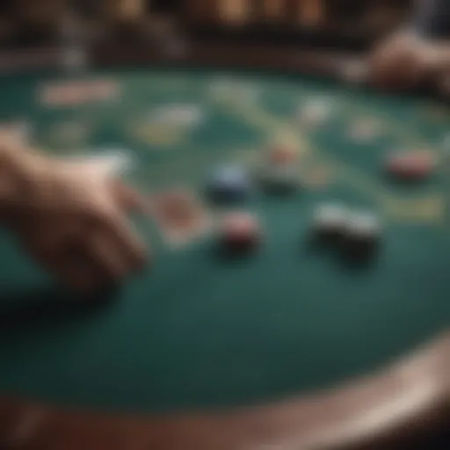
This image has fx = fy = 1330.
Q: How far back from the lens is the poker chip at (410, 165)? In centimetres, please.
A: Approximately 131.9 centimetres.
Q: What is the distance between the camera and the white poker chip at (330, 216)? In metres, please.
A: Approximately 1.195 metres.
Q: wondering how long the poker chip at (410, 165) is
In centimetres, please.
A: Approximately 4.8 centimetres.
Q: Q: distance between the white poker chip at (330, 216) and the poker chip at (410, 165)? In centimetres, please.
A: Approximately 16.2 centimetres.
